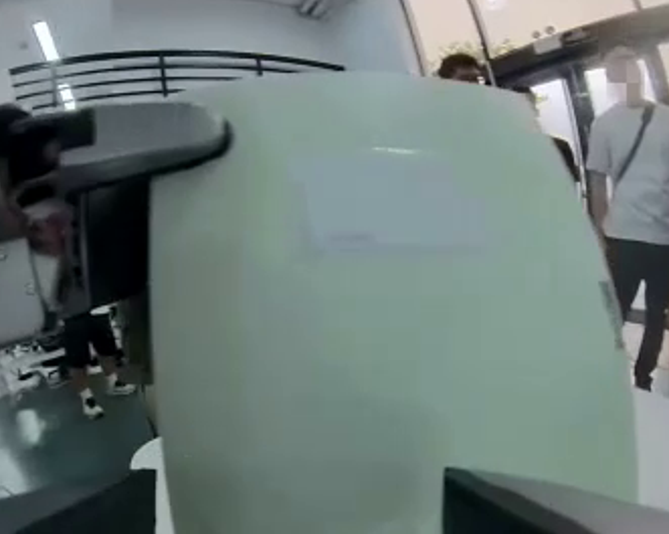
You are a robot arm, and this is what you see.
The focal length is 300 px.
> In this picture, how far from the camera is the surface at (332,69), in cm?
440.3 centimetres.
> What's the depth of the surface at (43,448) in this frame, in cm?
123.9 centimetres.
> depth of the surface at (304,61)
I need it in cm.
414.1 centimetres.
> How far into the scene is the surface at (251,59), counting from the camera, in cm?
374.0 centimetres.
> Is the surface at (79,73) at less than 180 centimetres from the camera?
Nope.
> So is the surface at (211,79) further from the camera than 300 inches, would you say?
Nope.
